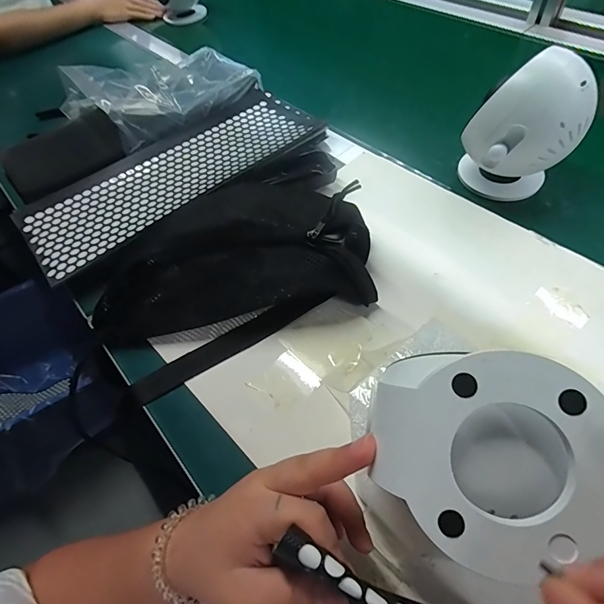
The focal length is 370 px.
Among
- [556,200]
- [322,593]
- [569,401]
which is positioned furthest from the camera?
[556,200]

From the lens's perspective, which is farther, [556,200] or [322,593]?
[556,200]

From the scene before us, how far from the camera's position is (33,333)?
1143 millimetres

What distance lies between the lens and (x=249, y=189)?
377 millimetres

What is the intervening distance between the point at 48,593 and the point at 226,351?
0.213m

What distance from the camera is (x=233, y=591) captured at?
7.53 inches

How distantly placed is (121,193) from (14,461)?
785 millimetres

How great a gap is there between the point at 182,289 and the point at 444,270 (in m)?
0.257

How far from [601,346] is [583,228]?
0.479 ft

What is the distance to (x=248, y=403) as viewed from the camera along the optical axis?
0.314 m

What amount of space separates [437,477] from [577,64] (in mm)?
371

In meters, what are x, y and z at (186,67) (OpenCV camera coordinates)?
(-0.183, -0.371, 0.589)

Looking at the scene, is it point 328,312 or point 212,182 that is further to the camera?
point 212,182

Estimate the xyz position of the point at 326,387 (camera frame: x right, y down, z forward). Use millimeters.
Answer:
(20, 72, 314)

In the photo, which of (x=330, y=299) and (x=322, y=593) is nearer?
(x=322, y=593)

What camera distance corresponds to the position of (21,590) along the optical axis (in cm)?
26.7

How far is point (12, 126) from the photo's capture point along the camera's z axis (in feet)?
3.085

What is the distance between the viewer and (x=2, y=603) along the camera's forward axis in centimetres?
24.8

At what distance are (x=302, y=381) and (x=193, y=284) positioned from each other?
0.459ft

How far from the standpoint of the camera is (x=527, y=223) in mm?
397

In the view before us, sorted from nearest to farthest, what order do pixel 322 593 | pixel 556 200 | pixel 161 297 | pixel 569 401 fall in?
pixel 569 401 → pixel 322 593 → pixel 161 297 → pixel 556 200

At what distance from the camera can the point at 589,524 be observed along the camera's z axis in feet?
0.491

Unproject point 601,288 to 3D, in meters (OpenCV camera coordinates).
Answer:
(0.269, -0.012, 0.334)
